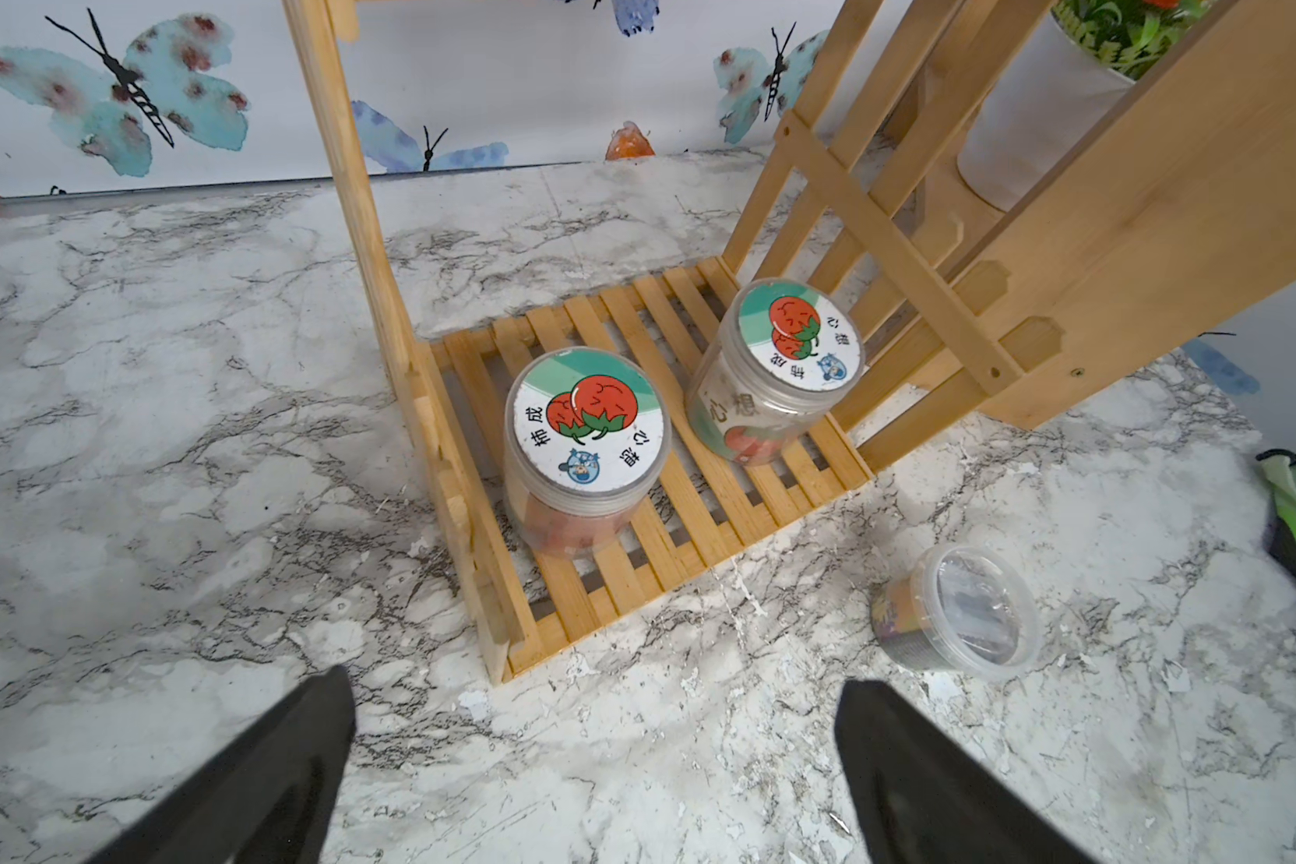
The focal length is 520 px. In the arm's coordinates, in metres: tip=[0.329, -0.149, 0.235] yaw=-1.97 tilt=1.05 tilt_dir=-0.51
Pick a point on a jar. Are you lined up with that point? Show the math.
Jar: at (588, 437)
Going straight down, the gripper lands at: (520, 745)
Offset right in the image ~ 0.019 m
Offset up in the image ~ 0.114 m
Image right, in the arm's axes = (cos(yaw), sin(yaw)) = (cos(-1.97), sin(-1.97)) = (-0.389, -0.921)
Image up, in the arm's axes = (-sin(yaw), cos(yaw)) = (0.921, -0.389)
Move = offset right * image right + offset up * image up = 0.019 * (-0.389, -0.921) + 0.114 * (0.921, -0.389) = (0.098, -0.062) m
Target = tip + move = (0.329, -0.149) + (0.098, -0.062) = (0.427, -0.211) m
Length of the move = sqrt(0.098**2 + (-0.062)**2) = 0.116 m
Lined up (within 0.02 m)? 0.116 >= 0.02, so no
